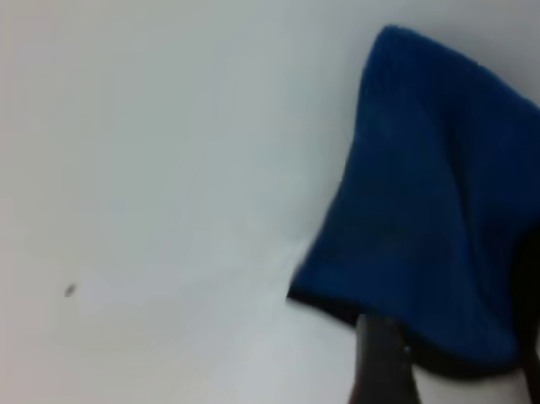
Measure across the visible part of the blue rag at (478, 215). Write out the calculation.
Actual size ≈ 10.5 cm
Edge pixels: (411, 347), (534, 106)
Apparent size = √((534 - 411)² + (347 - 106)²) = 271 px
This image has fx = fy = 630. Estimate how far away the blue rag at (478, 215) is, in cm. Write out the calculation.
Depth = focal length · actual size / apparent size = 630 · 10.5 / 271 = 24.4 cm
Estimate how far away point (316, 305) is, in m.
0.26
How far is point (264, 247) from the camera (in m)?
0.26
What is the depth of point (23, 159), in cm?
25.9
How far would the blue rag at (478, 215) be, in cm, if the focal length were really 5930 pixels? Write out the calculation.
Depth = focal length · actual size / apparent size = 5930 · 10.5 / 271 = 229.8 cm
